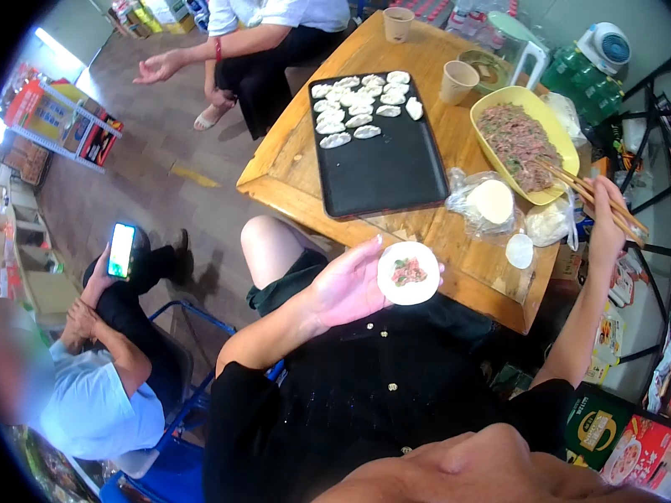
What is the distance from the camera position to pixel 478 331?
498 mm

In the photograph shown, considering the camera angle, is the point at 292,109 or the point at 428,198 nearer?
the point at 428,198

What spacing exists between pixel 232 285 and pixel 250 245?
643 millimetres

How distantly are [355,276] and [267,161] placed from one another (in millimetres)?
320

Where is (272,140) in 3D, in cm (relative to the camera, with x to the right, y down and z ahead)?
(-13.3, -22.6, 48.2)

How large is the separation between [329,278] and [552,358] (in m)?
0.408

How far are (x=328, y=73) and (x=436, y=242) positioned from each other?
0.446m

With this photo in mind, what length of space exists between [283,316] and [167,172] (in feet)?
4.605

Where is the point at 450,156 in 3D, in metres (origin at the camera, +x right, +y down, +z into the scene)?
(0.224, -0.189, 0.447)

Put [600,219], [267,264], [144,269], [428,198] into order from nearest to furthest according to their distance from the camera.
[600,219] < [428,198] < [267,264] < [144,269]

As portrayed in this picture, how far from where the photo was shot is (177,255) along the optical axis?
1092 mm

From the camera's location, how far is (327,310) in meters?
0.293

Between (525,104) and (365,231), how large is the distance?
462mm

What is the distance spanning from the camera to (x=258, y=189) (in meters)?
0.469

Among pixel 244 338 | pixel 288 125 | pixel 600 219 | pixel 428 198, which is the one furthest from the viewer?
pixel 288 125

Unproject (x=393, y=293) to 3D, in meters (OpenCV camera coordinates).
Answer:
(0.069, 0.050, 0.300)

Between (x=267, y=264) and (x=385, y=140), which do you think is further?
(x=267, y=264)

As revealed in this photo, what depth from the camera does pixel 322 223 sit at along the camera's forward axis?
0.452 meters

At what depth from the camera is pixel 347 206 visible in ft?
1.475

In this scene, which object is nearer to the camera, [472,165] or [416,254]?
[416,254]

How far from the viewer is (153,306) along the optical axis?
1.093 meters

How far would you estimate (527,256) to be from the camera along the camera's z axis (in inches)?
16.28

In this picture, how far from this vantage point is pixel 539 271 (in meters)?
0.411
